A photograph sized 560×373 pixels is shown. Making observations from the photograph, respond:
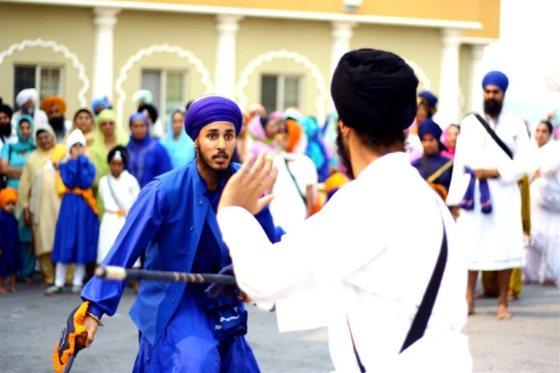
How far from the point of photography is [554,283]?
11.9 meters

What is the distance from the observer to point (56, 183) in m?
10.8

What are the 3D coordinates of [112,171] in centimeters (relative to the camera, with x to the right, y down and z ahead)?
(-176, -15, 1078)

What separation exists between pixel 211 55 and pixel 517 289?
12616 millimetres

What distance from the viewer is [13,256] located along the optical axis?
10344 mm

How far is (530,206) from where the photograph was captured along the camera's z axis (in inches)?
437

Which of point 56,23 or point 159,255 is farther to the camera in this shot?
point 56,23

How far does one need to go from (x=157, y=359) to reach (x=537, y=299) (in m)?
7.14

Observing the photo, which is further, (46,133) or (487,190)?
(46,133)

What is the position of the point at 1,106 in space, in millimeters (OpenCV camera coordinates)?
(-3271, -944, 12031)

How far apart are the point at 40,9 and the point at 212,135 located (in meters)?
16.7

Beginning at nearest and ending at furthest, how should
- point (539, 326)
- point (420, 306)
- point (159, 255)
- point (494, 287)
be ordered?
point (420, 306) < point (159, 255) < point (539, 326) < point (494, 287)

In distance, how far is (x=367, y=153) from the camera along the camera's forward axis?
9.63 ft

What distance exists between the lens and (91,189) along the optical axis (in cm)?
1087

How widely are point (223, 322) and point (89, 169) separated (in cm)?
637

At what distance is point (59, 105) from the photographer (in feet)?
44.5

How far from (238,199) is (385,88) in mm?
513

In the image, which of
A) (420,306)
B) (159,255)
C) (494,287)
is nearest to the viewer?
(420,306)

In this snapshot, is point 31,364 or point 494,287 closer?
point 31,364

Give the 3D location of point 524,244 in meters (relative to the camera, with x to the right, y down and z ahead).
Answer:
(2.57, 0.61, 10.80)

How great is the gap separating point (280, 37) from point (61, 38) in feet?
15.7

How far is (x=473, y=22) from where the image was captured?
78.0 ft

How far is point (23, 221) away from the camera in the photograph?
11.0m
